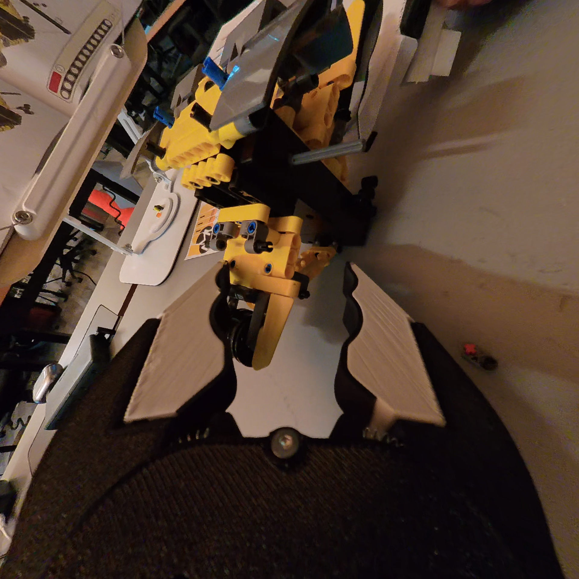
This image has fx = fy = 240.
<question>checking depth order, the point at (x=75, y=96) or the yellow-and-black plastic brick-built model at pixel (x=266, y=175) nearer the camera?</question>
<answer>The yellow-and-black plastic brick-built model at pixel (x=266, y=175)</answer>
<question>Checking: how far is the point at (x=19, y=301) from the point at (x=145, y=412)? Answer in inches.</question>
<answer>Approximately 66.9 inches</answer>
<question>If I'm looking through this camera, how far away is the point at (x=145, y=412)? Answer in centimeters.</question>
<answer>Approximately 6.1 centimeters</answer>
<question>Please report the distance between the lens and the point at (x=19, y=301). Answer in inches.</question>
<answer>Approximately 46.5 inches</answer>
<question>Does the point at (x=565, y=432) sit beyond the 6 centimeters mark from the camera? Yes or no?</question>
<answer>Yes</answer>
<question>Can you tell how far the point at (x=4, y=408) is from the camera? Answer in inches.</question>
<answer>Approximately 61.4 inches</answer>
